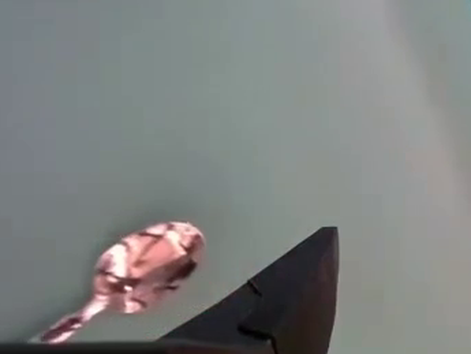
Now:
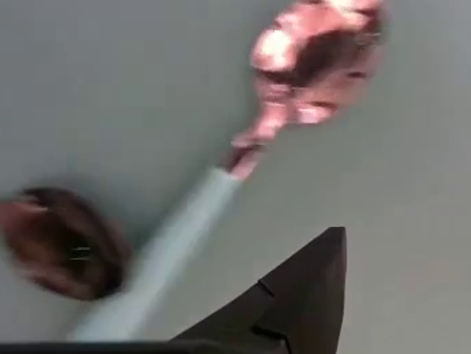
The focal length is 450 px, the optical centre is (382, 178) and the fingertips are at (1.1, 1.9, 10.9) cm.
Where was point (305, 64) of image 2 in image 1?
[133, 274]
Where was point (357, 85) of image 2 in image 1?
[166, 293]
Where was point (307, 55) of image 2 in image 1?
[136, 268]
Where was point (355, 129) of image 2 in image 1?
[161, 322]
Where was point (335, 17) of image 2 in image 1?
[165, 243]
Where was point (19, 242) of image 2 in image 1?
out of view
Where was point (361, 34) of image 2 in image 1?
[181, 257]
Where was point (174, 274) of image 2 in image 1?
out of view
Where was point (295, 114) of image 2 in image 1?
[118, 305]
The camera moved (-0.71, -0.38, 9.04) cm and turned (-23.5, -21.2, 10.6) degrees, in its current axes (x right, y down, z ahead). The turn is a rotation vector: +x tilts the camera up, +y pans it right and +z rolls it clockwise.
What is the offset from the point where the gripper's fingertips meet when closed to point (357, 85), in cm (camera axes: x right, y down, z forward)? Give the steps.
Same point in image 1: (166, 293)
Lens distortion: too large to triangulate
Depth by eye ≈ 17.4 cm
Right of the camera = (x − centre x) × depth ÷ focal length = (357 − 382) × 17.4 ÷ 450 = -1.0 cm
Down from the camera = (y − centre y) × depth ÷ focal length = (85 − 178) × 17.4 ÷ 450 = -3.6 cm
From the fingertips = (right, down, depth) − fingertips = (-1.0, -3.6, 17.4) − (1.1, 1.9, 10.9) = (-2.1, -5.5, 6.5) cm
If I closed now, would that point be between the fingertips? no
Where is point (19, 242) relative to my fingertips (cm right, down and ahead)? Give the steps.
Same point in image 1: out of view, so can't triangulate
Depth by eye ≈ 16.6 cm
Right of the camera ≈ -13.6 cm
Down from the camera ≈ 2.4 cm
From the fingertips = (right, down, depth) − fingertips = (-13.6, 2.4, 16.6) − (1.1, 1.9, 10.9) = (-14.7, 0.5, 5.7) cm
If I closed now, would that point be between the fingertips? no
